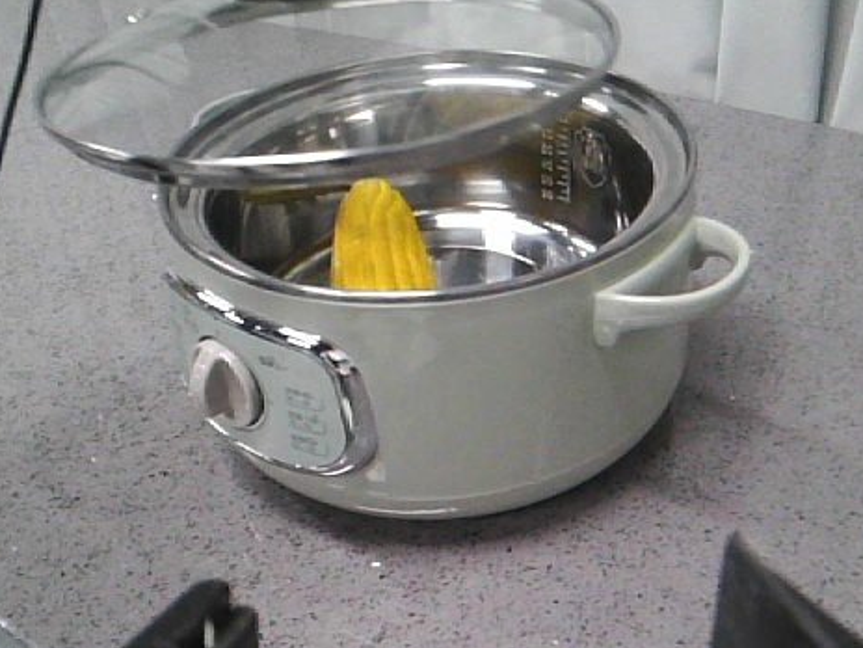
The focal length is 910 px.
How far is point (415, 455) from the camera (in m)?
0.366
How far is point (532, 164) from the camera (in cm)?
49.5
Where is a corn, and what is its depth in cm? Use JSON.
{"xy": [378, 252], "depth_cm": 43.5}
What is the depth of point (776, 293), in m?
0.545
